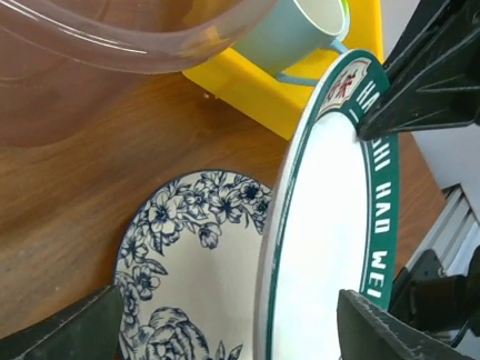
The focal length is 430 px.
Horizontally in the photo, is the path from the mug at x=305, y=22 to the plate at x=186, y=262 to the right or to the left?
1. right
2. left

2

To place the plate at x=186, y=262 at the mug at x=305, y=22, would a person move it down or up in the picture?
1. up
2. down

1

